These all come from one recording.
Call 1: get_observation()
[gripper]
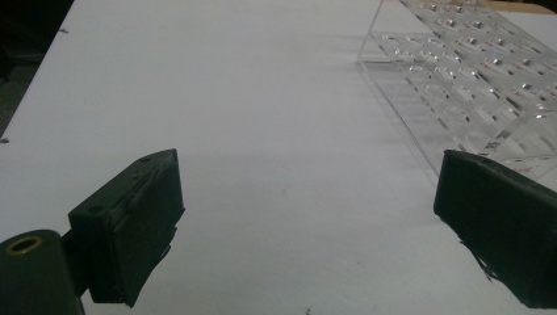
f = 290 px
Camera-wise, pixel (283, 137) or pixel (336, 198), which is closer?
pixel (336, 198)
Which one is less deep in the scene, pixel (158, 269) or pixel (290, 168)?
pixel (158, 269)
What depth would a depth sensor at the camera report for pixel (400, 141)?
around 213mm
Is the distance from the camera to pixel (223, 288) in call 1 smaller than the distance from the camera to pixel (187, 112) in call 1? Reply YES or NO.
YES
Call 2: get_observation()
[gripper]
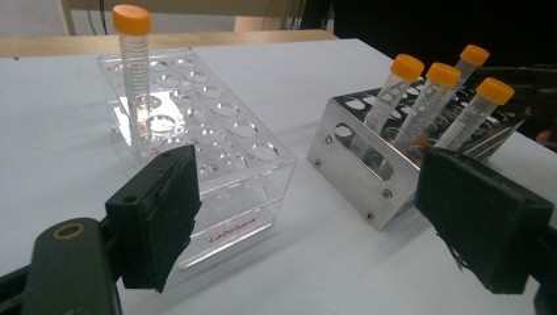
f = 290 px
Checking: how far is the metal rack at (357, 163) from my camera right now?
around 243mm
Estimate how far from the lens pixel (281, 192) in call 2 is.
around 197mm
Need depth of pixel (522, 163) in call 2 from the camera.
around 392mm
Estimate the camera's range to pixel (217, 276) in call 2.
around 187mm
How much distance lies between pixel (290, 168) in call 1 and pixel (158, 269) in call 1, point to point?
around 92mm
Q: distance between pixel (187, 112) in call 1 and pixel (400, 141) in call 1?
around 156mm
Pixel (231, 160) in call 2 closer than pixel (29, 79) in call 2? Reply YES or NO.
YES
